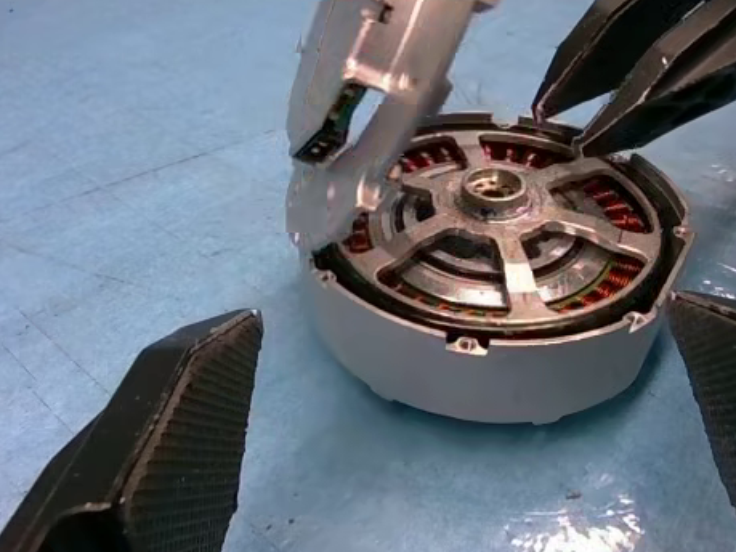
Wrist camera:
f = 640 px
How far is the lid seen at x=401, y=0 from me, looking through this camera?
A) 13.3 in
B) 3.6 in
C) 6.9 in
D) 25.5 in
B
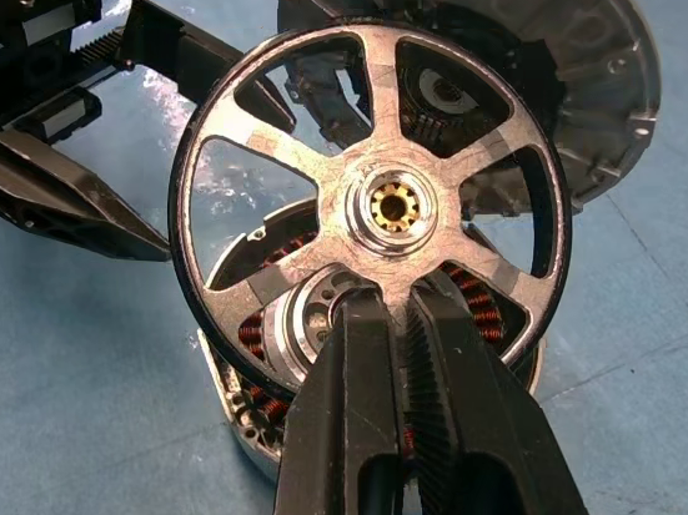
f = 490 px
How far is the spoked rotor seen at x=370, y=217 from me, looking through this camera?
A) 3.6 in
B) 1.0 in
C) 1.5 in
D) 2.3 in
A
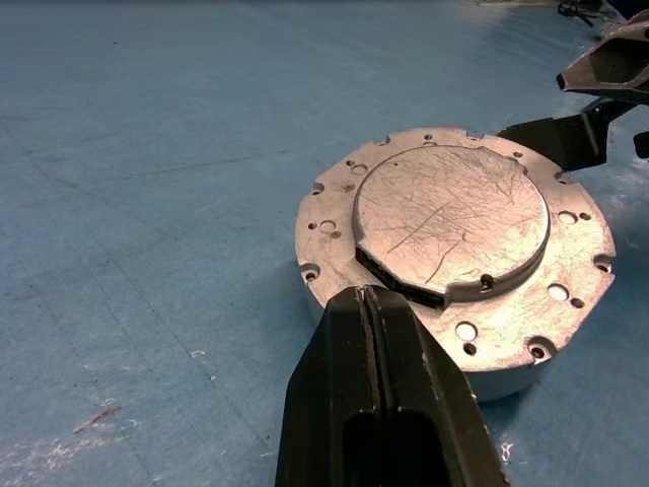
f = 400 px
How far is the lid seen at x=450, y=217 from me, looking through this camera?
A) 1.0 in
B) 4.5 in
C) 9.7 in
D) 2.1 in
B
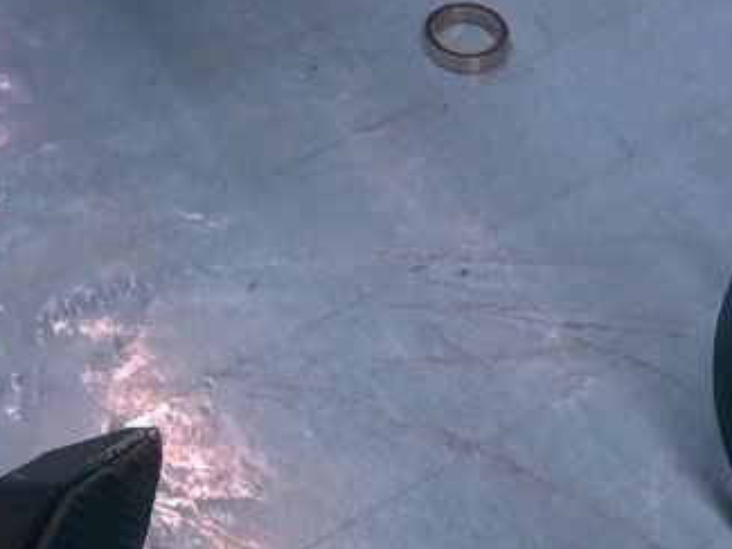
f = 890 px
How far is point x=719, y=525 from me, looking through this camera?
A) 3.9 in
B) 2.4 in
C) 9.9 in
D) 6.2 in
D
